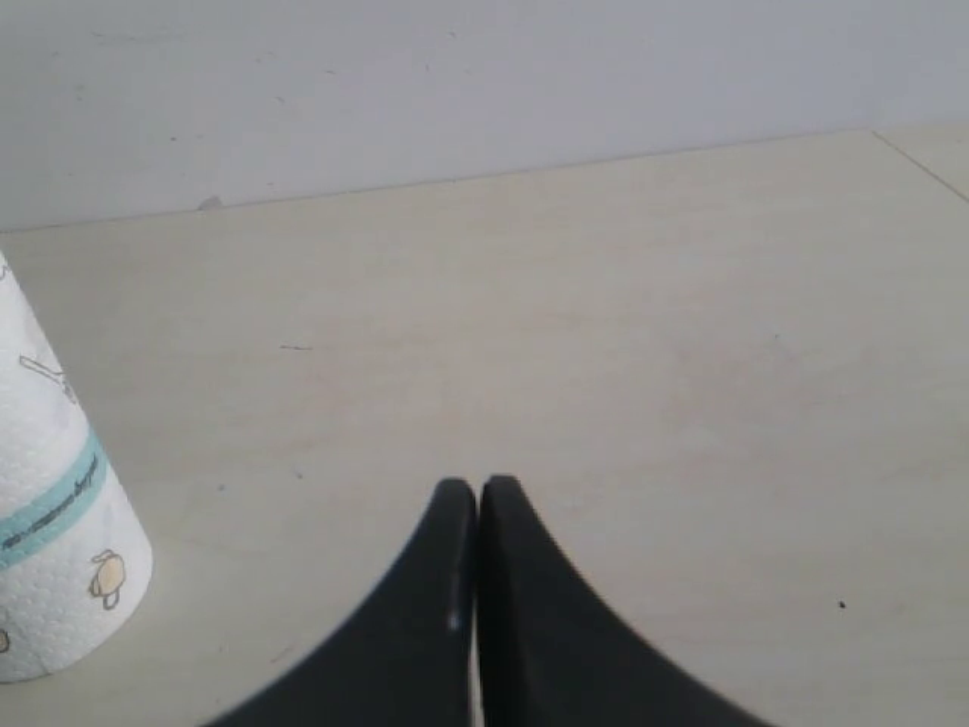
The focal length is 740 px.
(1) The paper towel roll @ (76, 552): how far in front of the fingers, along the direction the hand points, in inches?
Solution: ~5.8 in.
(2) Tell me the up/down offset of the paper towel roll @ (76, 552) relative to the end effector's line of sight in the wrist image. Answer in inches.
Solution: 4.4 in down.
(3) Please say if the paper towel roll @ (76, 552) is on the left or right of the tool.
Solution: Left.
